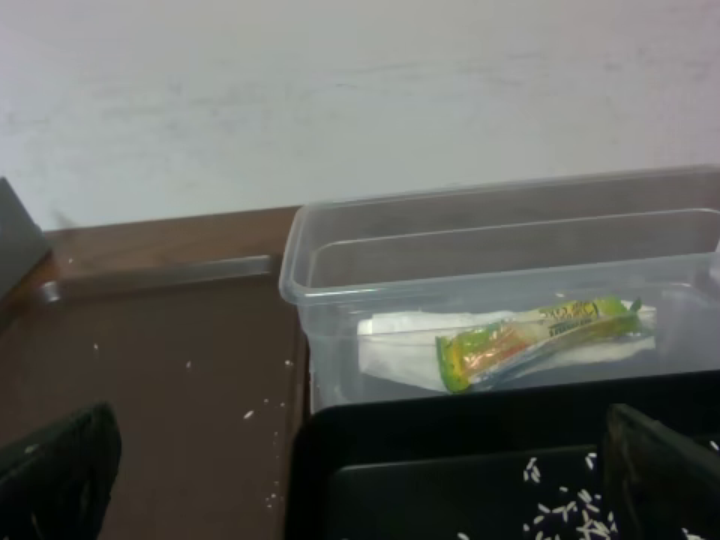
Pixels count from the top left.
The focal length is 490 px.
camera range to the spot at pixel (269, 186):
610 mm
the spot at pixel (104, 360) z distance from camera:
389 mm
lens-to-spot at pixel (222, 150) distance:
585 mm
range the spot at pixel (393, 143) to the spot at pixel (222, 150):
207 mm
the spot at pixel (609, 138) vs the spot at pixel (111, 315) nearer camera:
the spot at pixel (111, 315)
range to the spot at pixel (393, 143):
585 mm
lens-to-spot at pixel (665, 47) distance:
534 mm
